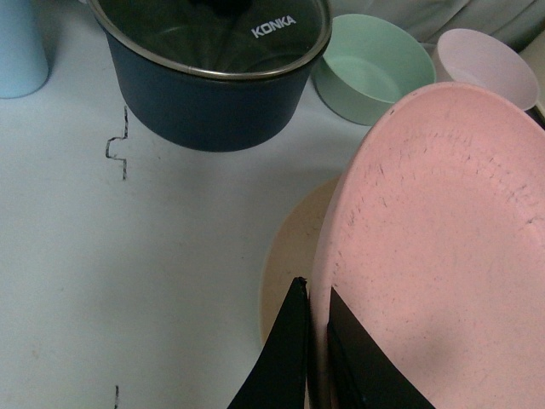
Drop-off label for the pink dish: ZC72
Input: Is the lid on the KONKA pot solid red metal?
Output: No, the lid is dark see-through glass with a metal rim.
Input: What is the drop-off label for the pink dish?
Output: The drop-off label for the pink dish is ZC72.
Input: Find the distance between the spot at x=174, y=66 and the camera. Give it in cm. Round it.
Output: 20 cm.
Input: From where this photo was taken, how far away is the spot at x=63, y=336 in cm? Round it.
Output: 20 cm.
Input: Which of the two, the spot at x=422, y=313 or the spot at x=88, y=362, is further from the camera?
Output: The spot at x=88, y=362.
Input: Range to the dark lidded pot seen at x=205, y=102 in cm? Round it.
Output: 22 cm.
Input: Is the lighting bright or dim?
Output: The lighting is rather dim.
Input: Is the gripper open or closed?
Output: The gripper is closed on the rim of the pink dish.
